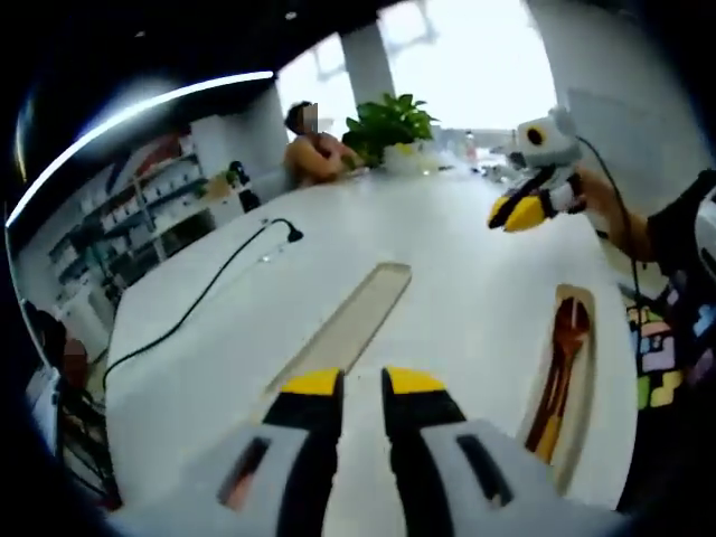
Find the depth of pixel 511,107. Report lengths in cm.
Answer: 149.8 cm.
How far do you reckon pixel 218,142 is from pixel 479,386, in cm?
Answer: 522.6 cm.
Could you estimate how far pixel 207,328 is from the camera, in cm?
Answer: 28.1 cm.
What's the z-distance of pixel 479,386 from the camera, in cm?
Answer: 15.2 cm.
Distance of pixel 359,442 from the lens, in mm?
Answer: 135 mm.
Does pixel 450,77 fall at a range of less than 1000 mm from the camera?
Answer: Nope.
